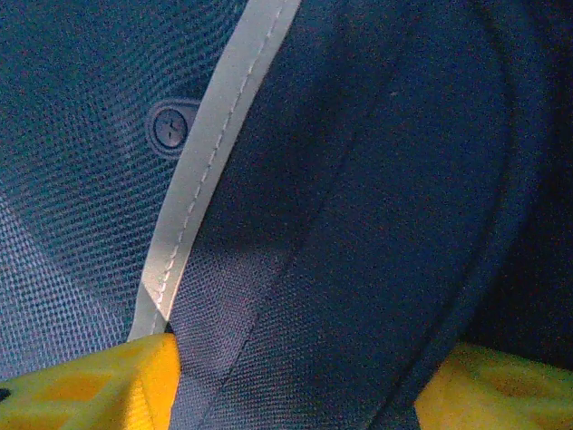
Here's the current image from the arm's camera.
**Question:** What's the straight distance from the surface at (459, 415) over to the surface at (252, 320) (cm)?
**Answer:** Just about 5.0 cm.

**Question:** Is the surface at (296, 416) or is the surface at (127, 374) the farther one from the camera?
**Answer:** My answer is the surface at (296, 416).

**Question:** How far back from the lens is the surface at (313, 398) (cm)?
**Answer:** 8.8 cm.

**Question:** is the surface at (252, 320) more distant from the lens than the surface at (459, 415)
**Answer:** Yep.

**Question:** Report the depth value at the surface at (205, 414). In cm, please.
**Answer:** Its depth is about 10.2 cm.

